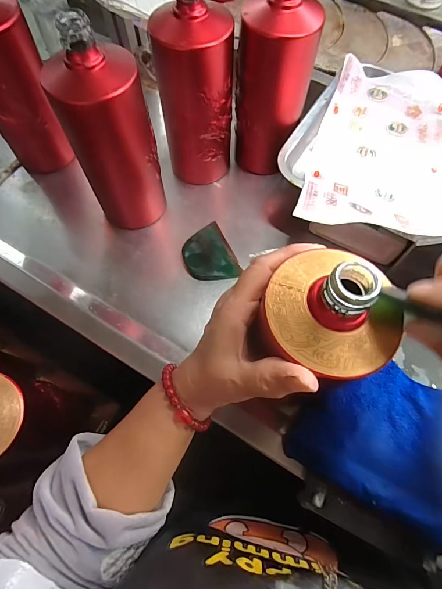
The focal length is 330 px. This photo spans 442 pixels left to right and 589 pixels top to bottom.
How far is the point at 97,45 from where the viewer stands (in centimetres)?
27.4

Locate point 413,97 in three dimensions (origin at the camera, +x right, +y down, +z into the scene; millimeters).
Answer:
(261, -268, 451)

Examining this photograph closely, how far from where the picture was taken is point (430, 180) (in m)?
0.40

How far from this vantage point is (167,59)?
13.08 inches

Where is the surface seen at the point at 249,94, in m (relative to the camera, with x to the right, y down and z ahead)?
(0.032, -0.223, 0.370)

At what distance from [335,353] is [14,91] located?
42.5 cm

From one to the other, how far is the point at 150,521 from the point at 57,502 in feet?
0.23

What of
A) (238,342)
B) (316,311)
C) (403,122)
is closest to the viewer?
(316,311)

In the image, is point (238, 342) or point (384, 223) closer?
point (238, 342)

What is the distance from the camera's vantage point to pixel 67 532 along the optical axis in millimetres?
238

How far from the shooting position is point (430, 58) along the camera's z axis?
521 millimetres

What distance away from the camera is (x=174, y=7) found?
0.31 meters

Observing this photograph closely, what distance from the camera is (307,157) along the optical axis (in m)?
0.41

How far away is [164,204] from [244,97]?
6.15 inches

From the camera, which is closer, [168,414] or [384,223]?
[168,414]

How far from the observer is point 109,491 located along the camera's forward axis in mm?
249

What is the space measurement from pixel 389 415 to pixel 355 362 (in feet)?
0.53

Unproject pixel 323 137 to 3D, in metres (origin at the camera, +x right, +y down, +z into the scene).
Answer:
(0.129, -0.198, 0.421)

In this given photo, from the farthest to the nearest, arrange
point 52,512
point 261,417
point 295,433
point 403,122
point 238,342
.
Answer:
point 403,122 → point 261,417 → point 295,433 → point 52,512 → point 238,342

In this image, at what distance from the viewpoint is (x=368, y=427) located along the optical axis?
291 millimetres

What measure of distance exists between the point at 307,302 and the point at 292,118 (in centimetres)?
31.0

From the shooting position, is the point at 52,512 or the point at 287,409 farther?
the point at 287,409

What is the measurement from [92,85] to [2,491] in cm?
41.4
